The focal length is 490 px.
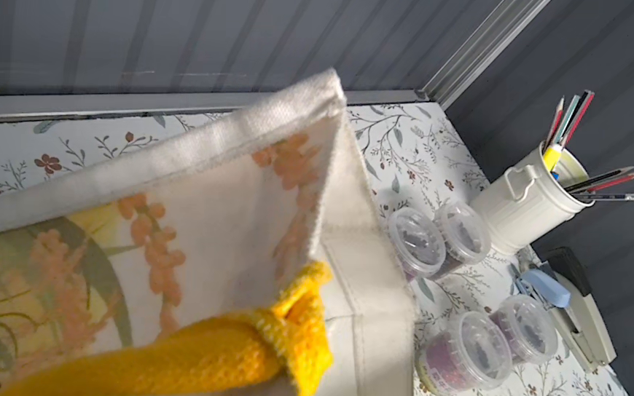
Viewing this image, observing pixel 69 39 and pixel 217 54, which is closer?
pixel 69 39

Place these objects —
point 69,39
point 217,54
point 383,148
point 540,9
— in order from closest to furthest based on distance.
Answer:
point 69,39, point 217,54, point 383,148, point 540,9

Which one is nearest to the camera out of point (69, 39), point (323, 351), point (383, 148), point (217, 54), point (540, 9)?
point (323, 351)

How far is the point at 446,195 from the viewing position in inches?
27.46

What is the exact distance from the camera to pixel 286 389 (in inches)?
4.10

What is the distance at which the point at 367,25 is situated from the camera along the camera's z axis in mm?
640

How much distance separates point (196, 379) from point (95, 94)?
0.444 metres

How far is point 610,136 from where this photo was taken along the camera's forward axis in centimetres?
70.1

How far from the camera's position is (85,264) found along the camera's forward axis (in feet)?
0.719

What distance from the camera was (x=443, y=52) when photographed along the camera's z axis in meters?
0.798

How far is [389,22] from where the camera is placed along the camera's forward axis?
2.164ft

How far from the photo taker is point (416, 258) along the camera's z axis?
1.606 ft

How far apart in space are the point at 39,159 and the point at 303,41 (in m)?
0.329

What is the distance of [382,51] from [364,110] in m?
0.077

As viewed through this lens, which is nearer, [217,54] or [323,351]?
[323,351]

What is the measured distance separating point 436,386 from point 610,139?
0.425 metres

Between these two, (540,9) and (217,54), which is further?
(540,9)

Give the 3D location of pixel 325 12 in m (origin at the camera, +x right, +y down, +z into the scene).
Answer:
(0.006, -0.189, 0.577)

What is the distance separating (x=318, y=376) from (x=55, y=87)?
44.4 centimetres

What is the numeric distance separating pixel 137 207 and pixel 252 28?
1.175 feet

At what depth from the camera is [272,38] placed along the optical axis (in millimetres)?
566

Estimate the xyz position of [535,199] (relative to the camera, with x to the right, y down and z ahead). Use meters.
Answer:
(0.262, 0.005, 0.630)

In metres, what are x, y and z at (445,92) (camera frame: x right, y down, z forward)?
(0.204, -0.156, 0.847)
